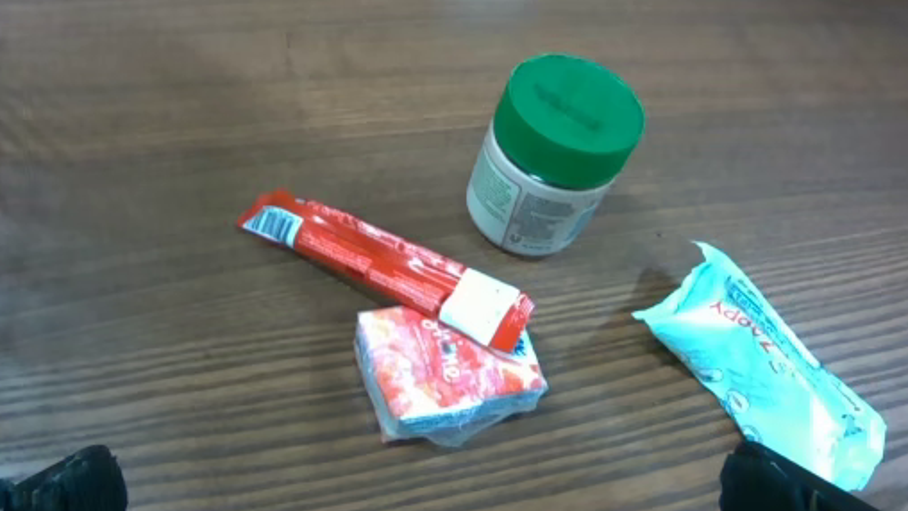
[request] For the red-and-white packet seen at (449, 290), what's the left/right correction for the gripper, in centimetres?
[reply] Right by 1.1 centimetres.
[request] Should the gripper go up or down in the onboard camera view so it's aimed squarely at the green-lidded jar seen at (563, 133)?
[reply] Up.
[request] Estimate how much forward motion is left before the fingertips come level with the pale teal pouch seen at (787, 401). Report lengths in centimetres.
[reply] 14.6 centimetres.
[request] In the direction the gripper is pointing, how far off is the red-and-white packet seen at (449, 290), in centimetres?
[reply] 15.2 centimetres.
[request] What's the forward offset of the green-lidded jar seen at (563, 133) from the fingertips along the tool axis, in centimetres?
[reply] 18.1 centimetres.
[request] What side-to-side motion aligns the claw with the pale teal pouch seen at (787, 401), in centimetres?
[reply] Right by 17.0 centimetres.
[request] Which way must you shift to be aligned with the green-lidded jar seen at (563, 133): left or right?
[reply] Right.
